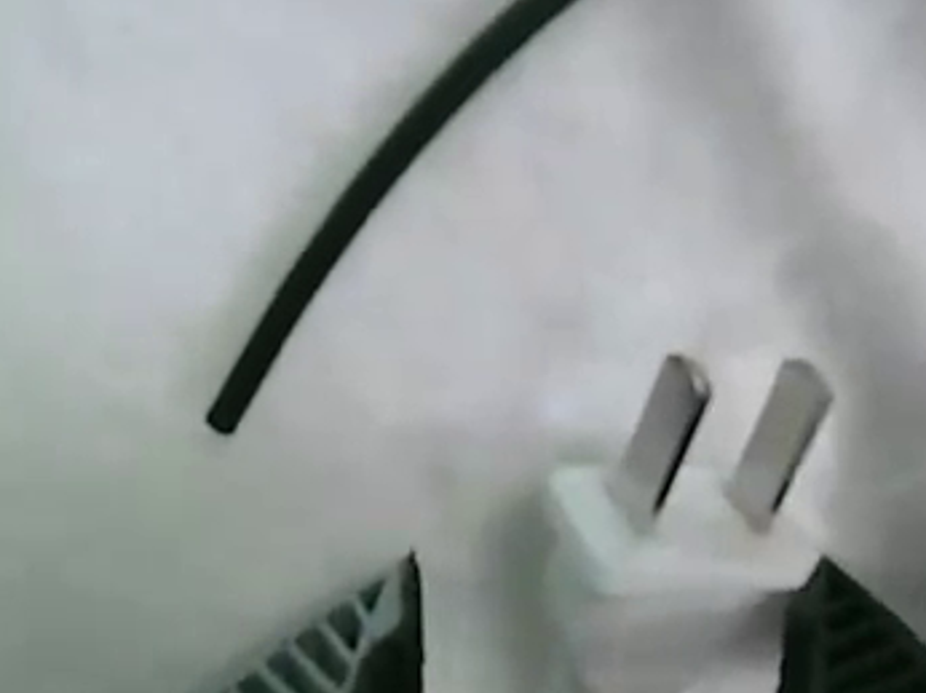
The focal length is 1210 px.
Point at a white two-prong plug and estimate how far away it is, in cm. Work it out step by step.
Position in the image: (675, 552)
Endpoints: (556, 471), (730, 645)
Size in pixels = √((730 - 556)² + (645 - 471)²) = 246 px
Actual size ≈ 2.4 cm
Depth = focal length · actual size / size in pixels = 1210 · 2.4 / 246 = 11.8 cm
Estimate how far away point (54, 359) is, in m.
0.121
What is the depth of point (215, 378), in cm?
12.0
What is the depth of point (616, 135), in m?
0.107
